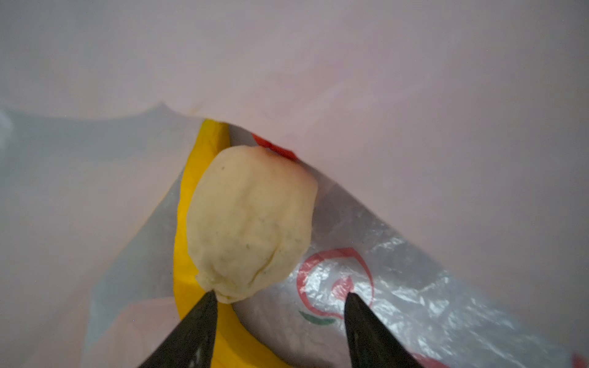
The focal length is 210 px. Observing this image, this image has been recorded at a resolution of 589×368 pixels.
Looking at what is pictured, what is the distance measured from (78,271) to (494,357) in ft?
1.106

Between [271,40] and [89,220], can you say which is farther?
[89,220]

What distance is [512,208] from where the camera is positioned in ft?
0.363

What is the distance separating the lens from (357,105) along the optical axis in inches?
5.22

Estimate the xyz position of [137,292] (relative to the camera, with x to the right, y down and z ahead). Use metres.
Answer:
(-0.131, 0.092, 0.186)

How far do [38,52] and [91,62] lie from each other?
0.087m

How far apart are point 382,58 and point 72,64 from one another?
0.288 meters

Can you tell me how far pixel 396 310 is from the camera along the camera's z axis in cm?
12.7

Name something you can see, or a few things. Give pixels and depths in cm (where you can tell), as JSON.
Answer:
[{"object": "cream lumpy fruit", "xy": [252, 220], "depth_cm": 9.1}, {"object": "yellow banana", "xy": [188, 254]}]

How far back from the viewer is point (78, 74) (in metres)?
0.206

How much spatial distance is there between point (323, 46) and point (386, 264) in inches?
5.48

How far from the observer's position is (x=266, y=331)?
152mm

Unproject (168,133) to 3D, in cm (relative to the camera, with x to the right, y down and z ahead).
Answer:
(-9.6, -4.0, 17.5)

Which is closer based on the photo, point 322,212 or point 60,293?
point 322,212

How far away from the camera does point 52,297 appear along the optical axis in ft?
0.725

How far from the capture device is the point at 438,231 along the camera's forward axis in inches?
4.74

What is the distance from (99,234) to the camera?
20.0 centimetres
